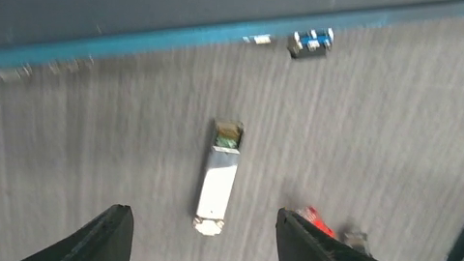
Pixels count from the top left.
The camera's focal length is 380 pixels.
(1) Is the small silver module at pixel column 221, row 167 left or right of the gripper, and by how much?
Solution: 0.8cm right to line up with the small silver module at pixel column 221, row 167.
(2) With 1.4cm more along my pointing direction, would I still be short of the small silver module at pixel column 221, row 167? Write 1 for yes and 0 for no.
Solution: 1
